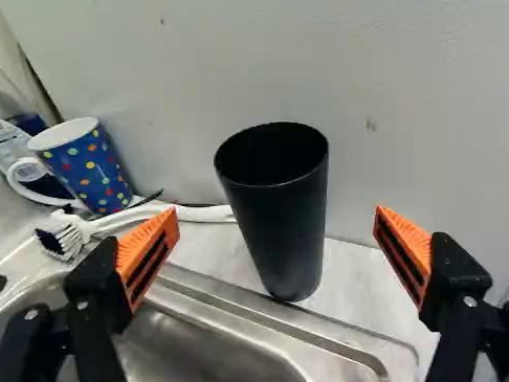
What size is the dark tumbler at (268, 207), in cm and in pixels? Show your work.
Real size ~ 16.6 cm
Edge pixels: (266, 288), (272, 123)
Size in pixels = sqrt((272 - 266)**2 + (288 - 123)**2) = 165 px
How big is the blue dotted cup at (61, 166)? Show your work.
Real size ~ 12.0 cm
Edge pixels: (45, 131), (80, 206)
Size in pixels = sqrt((80 - 45)**2 + (206 - 131)**2) = 83 px
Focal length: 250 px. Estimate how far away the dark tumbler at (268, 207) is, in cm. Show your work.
Distance from the camera = focal length * real size / size in pixels = 250 * 16.6 / 165 = 25.2 cm
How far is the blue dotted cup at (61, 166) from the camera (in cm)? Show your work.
Distance from the camera = focal length * real size / size in pixels = 250 * 12.0 / 83 = 36.1 cm
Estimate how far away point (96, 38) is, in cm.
28.6
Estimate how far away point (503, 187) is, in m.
0.204
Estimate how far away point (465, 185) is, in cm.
21.5
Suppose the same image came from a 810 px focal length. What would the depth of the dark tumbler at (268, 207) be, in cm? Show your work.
Distance from the camera = focal length * real size / size in pixels = 810 * 16.6 / 165 = 81.5 cm
